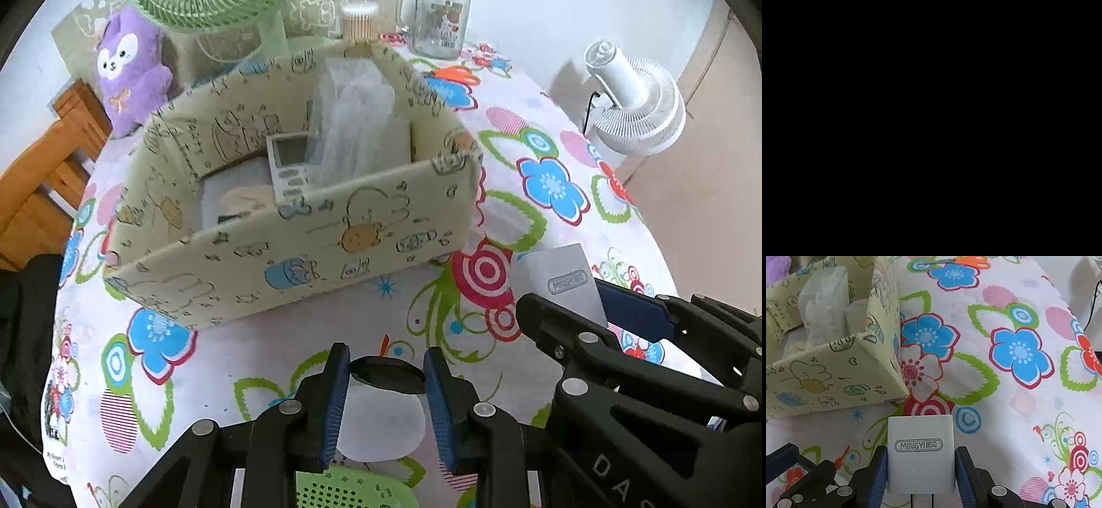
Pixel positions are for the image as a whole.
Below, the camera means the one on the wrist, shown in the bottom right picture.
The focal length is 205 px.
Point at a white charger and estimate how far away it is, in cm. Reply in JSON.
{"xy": [919, 454], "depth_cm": 11.2}
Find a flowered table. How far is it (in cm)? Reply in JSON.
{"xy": [1022, 405], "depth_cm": 18.9}
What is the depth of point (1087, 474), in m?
0.150
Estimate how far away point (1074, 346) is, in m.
0.208
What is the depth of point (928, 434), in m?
0.114
